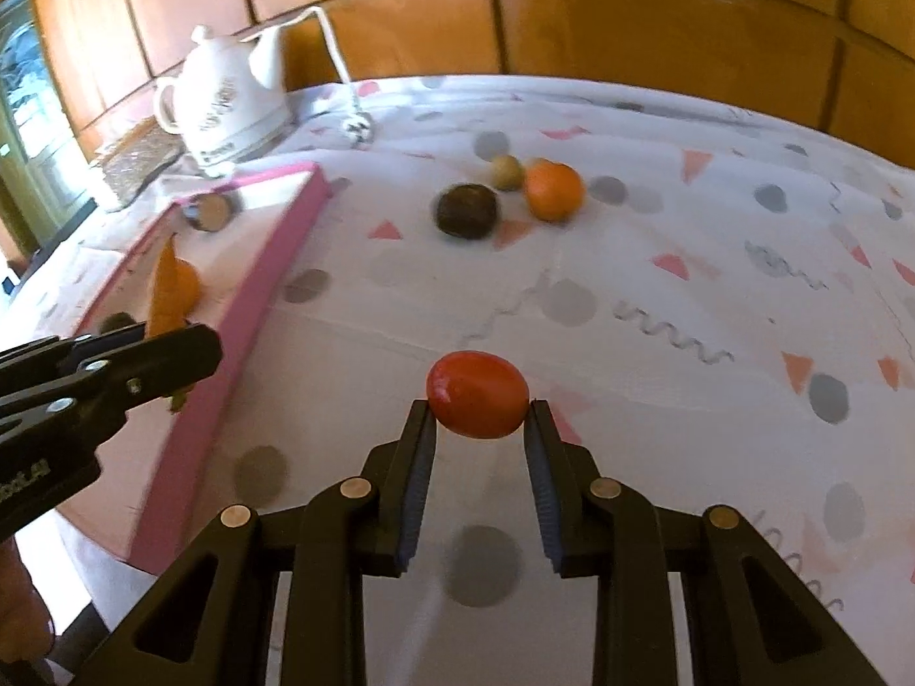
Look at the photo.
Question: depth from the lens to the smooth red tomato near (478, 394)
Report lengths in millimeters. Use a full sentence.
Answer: Measured from the camera, the smooth red tomato near (478, 394) is 111 millimeters away.

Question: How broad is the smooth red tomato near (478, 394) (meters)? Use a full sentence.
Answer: From the image, the width of the smooth red tomato near (478, 394) is estimated at 0.030 meters.

